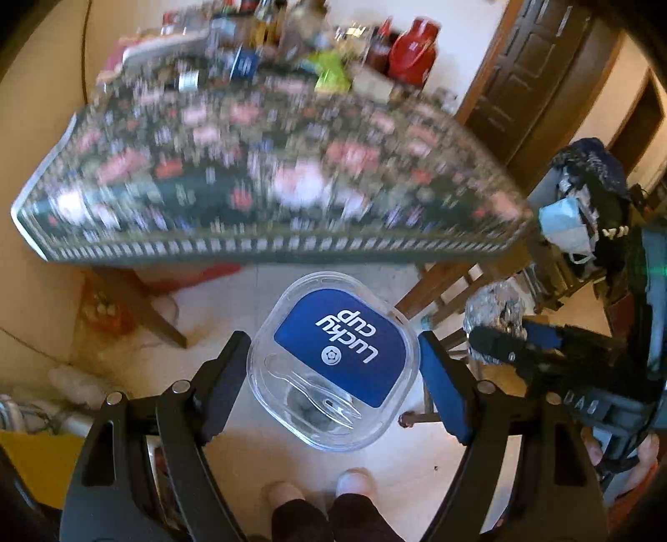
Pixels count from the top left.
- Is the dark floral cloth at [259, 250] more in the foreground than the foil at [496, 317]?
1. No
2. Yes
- 1. No
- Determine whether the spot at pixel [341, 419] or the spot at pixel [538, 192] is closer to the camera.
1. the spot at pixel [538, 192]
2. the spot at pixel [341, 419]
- 2. the spot at pixel [341, 419]
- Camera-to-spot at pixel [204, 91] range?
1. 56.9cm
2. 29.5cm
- 2. 29.5cm
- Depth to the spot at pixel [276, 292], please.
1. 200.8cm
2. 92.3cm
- 2. 92.3cm
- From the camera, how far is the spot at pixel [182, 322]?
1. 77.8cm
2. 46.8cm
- 1. 77.8cm
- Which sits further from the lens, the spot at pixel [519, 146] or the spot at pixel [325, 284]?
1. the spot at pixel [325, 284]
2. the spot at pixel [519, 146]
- 2. the spot at pixel [519, 146]
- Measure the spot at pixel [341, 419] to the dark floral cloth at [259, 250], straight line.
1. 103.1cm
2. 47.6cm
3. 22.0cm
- 3. 22.0cm
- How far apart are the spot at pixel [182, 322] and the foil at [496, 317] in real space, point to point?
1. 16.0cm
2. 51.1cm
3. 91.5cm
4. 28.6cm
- 3. 91.5cm
